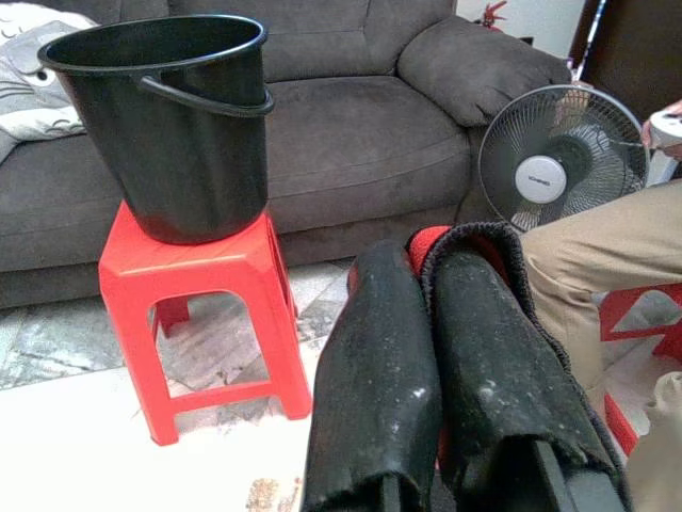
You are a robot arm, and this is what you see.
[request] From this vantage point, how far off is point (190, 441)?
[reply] 85.4 cm.
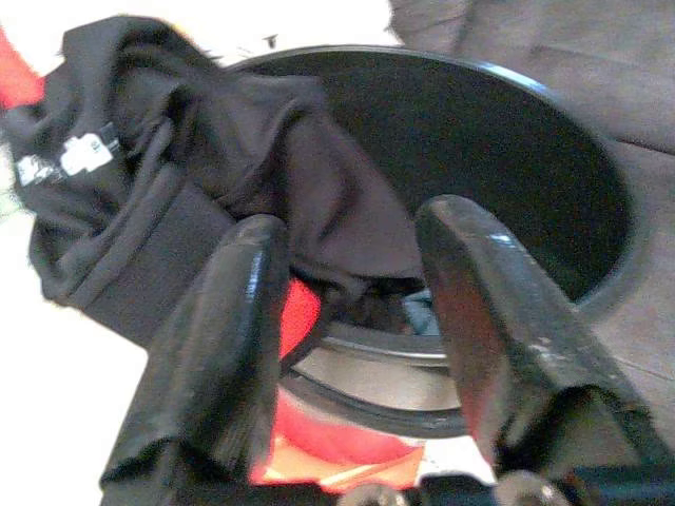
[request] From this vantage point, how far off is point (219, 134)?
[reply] 18.4 cm.
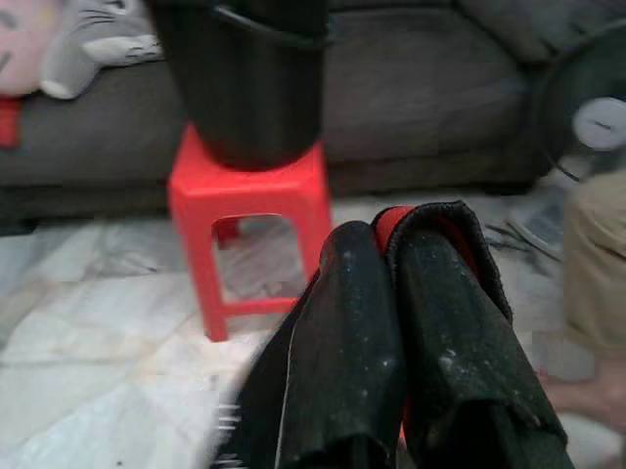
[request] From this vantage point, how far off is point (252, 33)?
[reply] 47.4 cm.
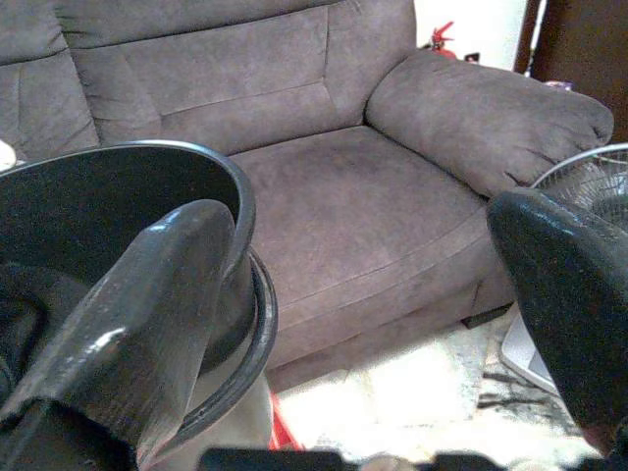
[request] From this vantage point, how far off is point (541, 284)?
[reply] 8.0 cm.
